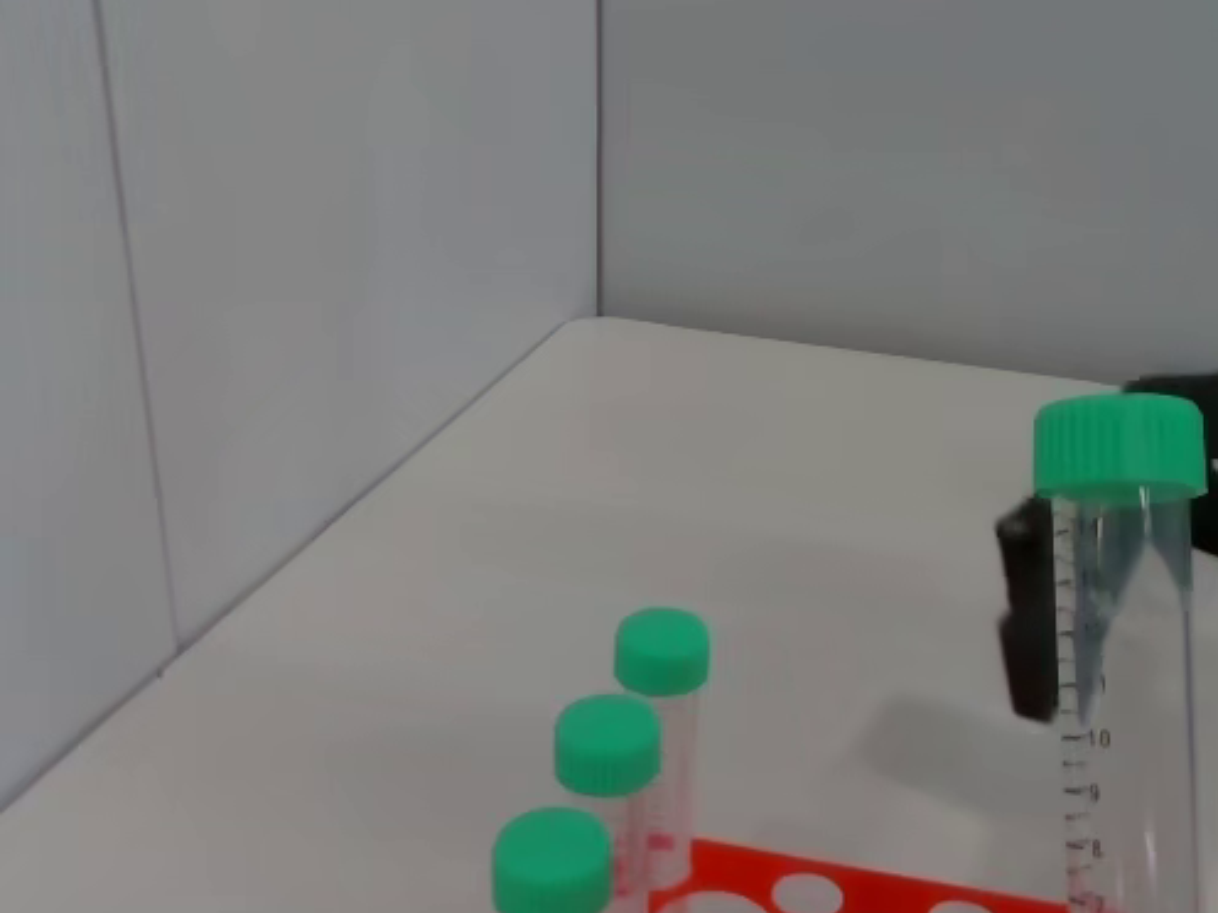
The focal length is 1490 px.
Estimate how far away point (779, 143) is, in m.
0.754
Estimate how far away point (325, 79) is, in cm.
52.1
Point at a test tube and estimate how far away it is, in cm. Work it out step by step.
Location: (553, 850)
Edge pixels: (497, 908), (605, 908)
Span in the image = 605 − 497 = 108 px
Physical span ≈ 1.8 cm
Depth = focal length × physical span ÷ span in the image = 1490 × 1.8 ÷ 108 = 24.8 cm
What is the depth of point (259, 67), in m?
0.483
